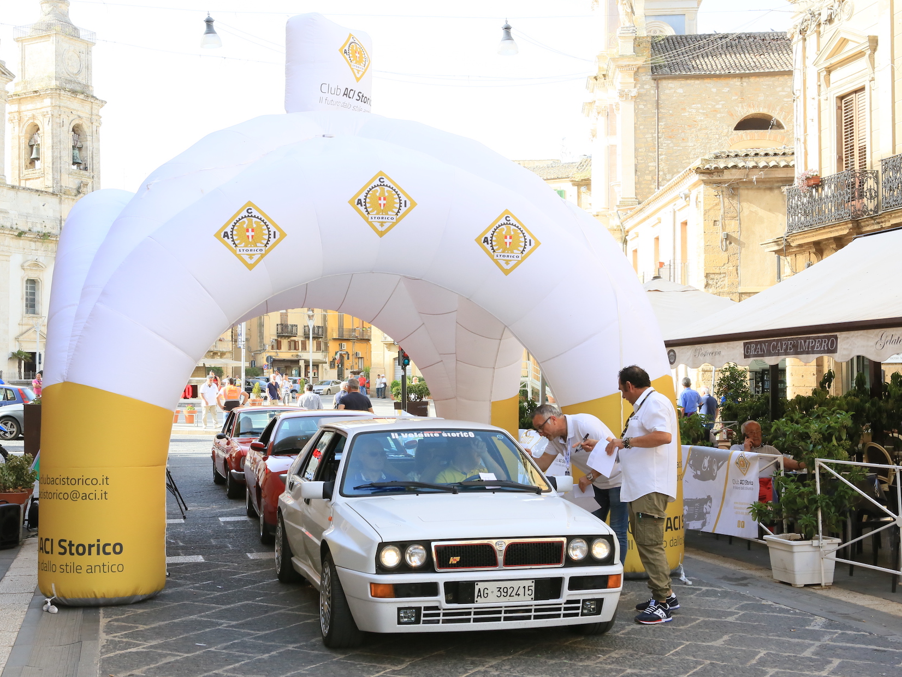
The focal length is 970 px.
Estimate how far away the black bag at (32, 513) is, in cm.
1143.8
